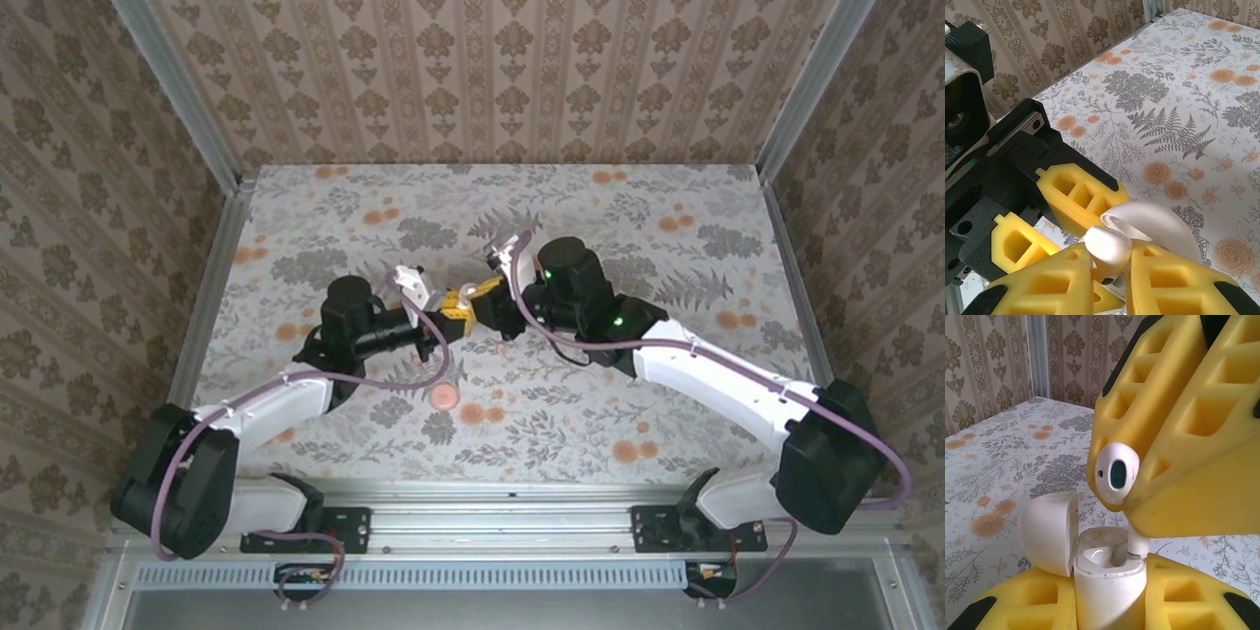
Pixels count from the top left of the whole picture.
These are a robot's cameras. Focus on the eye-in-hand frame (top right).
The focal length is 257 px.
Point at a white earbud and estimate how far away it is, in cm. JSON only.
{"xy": [1108, 244], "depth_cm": 7.7}
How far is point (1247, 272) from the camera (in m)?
0.275
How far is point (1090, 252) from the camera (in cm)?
8.1
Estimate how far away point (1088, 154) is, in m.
0.440
